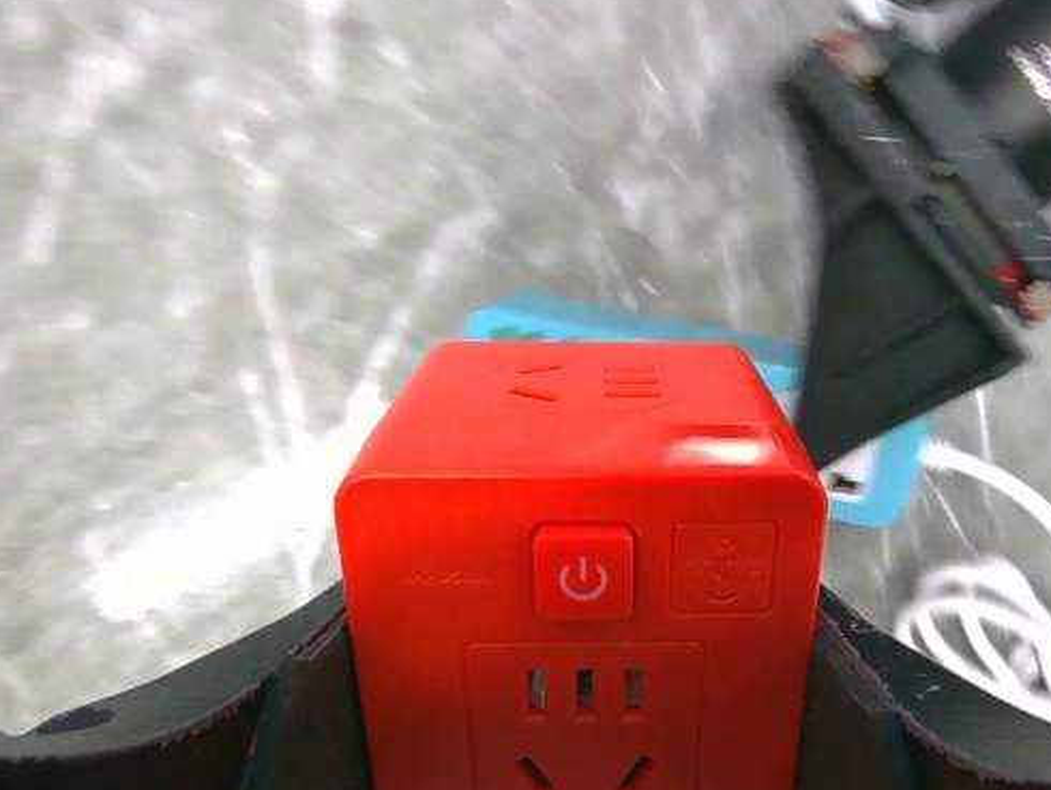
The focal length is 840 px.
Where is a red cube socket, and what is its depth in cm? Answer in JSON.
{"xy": [584, 522], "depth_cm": 9.9}
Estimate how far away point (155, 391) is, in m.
0.311
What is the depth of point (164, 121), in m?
0.317
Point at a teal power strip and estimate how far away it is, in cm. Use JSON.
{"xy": [880, 473], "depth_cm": 27.4}
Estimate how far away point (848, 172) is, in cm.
22.1
